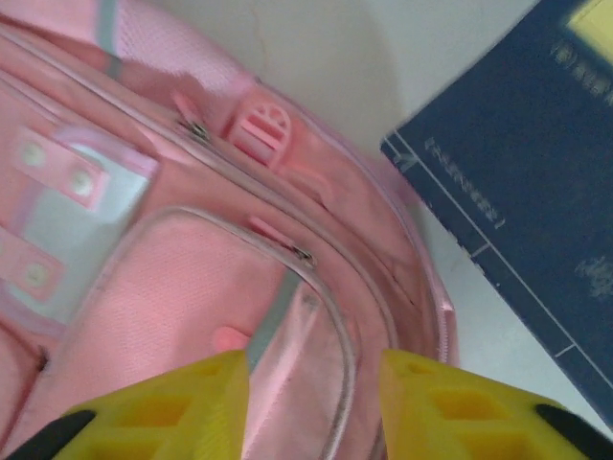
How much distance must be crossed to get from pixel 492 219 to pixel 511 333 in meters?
0.140

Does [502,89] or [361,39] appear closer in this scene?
[502,89]

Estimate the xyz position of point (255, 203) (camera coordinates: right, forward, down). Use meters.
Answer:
(-0.028, 0.204, -0.014)

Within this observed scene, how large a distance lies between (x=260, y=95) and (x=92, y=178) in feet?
0.348

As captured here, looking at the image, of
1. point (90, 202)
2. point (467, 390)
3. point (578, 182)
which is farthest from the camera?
point (90, 202)

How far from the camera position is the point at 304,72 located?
277 millimetres

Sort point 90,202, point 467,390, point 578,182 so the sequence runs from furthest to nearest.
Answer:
point 90,202
point 578,182
point 467,390

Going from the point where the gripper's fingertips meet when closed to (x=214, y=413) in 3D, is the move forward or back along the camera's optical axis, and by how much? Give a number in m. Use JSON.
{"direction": "back", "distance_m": 0.028}

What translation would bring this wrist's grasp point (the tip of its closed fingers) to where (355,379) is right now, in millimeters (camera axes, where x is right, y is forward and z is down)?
(23, 93, 40)

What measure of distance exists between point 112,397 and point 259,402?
12.4 cm

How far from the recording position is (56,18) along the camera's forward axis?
0.211 meters

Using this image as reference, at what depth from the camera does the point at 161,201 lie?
207 mm

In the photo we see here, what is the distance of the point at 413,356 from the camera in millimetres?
85

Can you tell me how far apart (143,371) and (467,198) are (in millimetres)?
184

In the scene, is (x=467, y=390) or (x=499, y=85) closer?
(x=467, y=390)

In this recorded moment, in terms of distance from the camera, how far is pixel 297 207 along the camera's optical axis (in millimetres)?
210

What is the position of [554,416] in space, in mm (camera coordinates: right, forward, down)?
(40, 60, 30)

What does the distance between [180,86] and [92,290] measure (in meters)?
0.125

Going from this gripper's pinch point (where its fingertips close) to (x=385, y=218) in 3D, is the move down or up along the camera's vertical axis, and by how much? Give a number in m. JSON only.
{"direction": "up", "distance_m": 0.041}

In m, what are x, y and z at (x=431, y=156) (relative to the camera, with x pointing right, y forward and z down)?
(0.058, 0.176, -0.034)

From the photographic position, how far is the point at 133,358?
0.198 m

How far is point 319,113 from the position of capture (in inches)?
10.78

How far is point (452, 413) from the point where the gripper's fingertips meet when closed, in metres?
0.034

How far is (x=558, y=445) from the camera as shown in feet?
0.176

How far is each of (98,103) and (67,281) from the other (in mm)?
101

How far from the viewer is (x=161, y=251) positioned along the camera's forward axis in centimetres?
20.1
